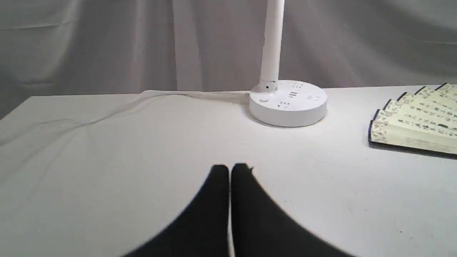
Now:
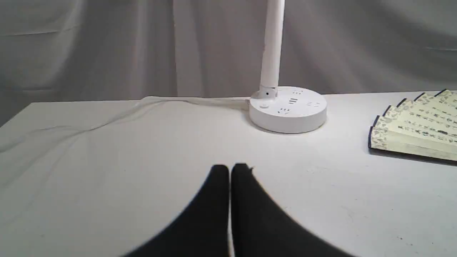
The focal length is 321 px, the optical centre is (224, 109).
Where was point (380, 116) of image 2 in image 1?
[380, 110]
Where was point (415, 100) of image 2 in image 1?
[416, 93]
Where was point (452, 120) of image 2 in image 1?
[452, 114]
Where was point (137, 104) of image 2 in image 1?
[137, 98]
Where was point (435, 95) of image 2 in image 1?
[435, 89]
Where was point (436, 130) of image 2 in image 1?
[436, 124]
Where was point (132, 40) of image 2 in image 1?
[131, 34]
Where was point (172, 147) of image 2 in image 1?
[172, 140]
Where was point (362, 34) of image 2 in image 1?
[363, 28]
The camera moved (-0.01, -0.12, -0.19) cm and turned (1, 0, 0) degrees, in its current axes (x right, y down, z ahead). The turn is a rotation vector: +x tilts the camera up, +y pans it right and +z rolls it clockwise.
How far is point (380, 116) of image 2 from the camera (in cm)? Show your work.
Match in image 1: (380, 110)
Lens distortion: small
With the camera's turn undone = (380, 110) rotated by (-1, 0, 0) degrees = (380, 116)
Shift in x = 380 - 380 = 0 px, too small to triangulate
Depth by eye ≈ 58.7 cm
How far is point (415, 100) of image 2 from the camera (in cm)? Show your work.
Match in image 1: (416, 93)
Lens distortion: small
With the camera's turn undone = (416, 93) rotated by (-1, 0, 0) degrees = (416, 99)
Shift in x = 416 - 415 = 1 px, too small to triangulate
Depth by eye ≈ 64.5 cm
